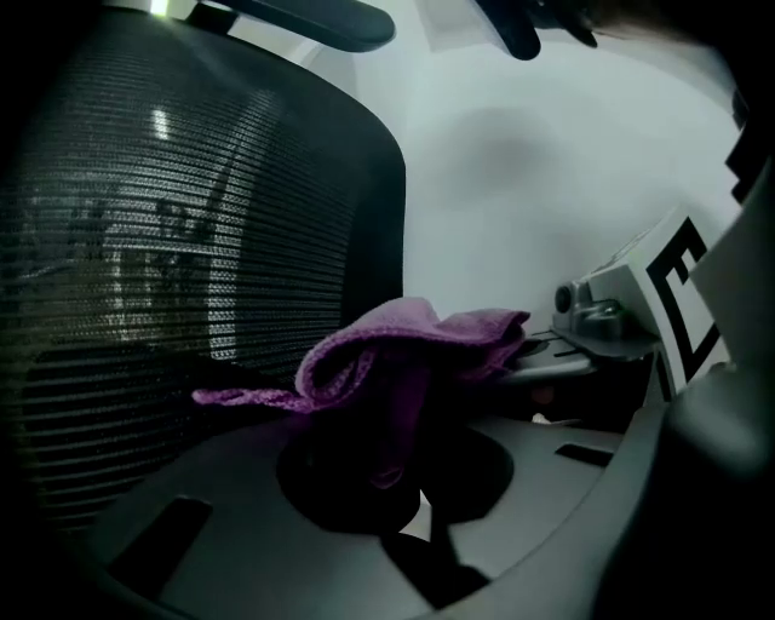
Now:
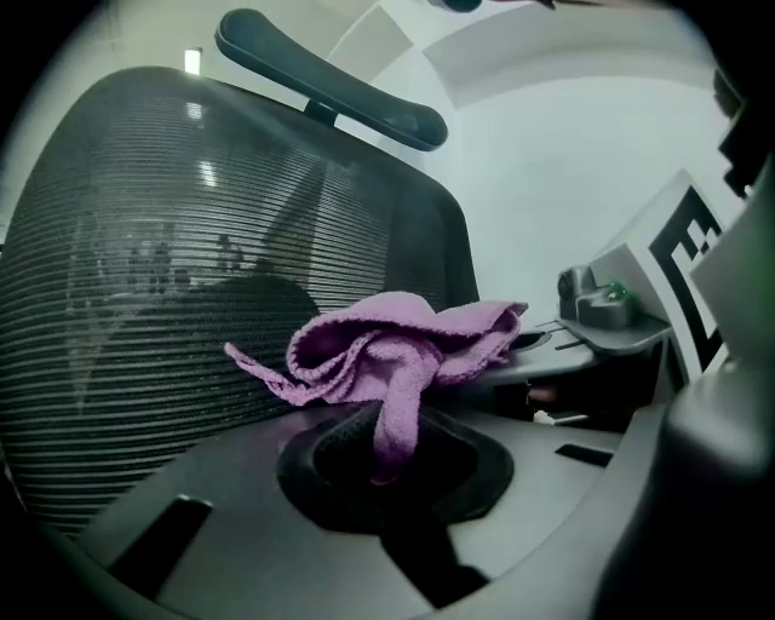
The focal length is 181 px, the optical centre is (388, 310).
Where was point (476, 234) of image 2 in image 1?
[423, 194]
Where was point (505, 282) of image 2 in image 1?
[456, 269]
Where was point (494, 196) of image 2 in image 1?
[457, 146]
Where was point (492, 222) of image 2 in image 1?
[448, 179]
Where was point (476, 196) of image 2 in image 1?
[431, 144]
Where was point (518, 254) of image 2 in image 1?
[481, 230]
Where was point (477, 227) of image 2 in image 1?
[427, 184]
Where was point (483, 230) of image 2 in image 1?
[435, 190]
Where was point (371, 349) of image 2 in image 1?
moved
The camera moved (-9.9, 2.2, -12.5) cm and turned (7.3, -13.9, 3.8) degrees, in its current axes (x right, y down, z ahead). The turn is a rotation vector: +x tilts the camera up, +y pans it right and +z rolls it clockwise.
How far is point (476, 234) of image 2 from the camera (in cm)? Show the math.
In image 1: (423, 194)
Lens distortion: too large to triangulate
Estimated depth ≈ 38.8 cm
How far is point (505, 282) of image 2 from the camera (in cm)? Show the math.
In image 1: (456, 269)
Lens distortion: too large to triangulate
Estimated depth ≈ 35.7 cm
